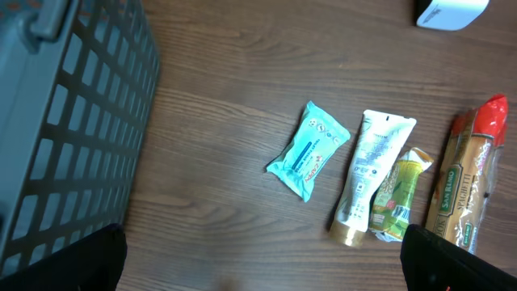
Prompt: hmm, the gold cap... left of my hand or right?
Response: right

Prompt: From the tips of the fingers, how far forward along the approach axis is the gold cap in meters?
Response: 0.203 m

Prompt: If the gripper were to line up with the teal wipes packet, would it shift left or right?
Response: right

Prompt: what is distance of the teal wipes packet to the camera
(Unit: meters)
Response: 0.393 m

